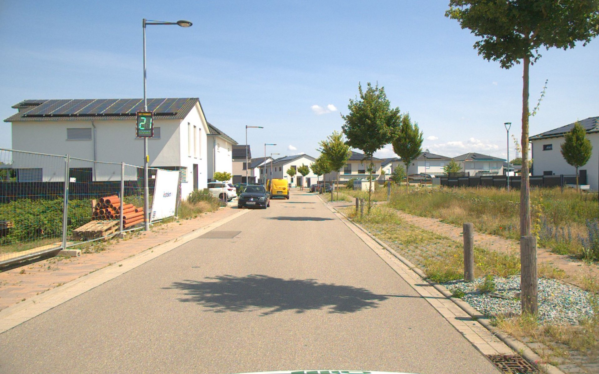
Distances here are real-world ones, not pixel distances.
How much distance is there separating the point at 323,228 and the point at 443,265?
9.21 meters

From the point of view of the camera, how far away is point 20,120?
32.8 m

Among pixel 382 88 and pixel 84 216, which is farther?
pixel 84 216

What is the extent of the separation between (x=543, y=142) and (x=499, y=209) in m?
47.6

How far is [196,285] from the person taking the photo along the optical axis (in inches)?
299

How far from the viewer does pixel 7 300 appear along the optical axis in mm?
6399

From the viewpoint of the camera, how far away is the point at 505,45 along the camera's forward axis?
7029 millimetres

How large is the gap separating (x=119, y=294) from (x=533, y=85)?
6264 mm

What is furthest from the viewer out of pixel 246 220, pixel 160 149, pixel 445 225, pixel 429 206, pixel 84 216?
pixel 160 149

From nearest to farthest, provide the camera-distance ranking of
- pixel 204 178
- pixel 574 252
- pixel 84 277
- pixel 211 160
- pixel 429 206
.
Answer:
pixel 84 277, pixel 574 252, pixel 429 206, pixel 204 178, pixel 211 160

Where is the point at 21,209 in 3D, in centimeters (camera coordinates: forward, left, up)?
(2910, 1632, -142)

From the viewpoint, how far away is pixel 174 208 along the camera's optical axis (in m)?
20.6

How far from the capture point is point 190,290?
7342 mm

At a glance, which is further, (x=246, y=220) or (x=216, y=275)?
(x=246, y=220)

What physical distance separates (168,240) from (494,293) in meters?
9.25

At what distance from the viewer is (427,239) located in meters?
13.4

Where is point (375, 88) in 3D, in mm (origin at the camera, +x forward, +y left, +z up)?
(22182, -3140, 4009)

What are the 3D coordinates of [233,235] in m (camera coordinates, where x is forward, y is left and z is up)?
(15.24, 2.15, -1.48)

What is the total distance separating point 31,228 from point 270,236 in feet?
54.6

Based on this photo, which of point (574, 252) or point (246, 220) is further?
point (246, 220)

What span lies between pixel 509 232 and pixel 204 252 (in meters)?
7.90

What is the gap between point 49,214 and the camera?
89.3 feet

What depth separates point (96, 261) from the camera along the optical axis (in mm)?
9826
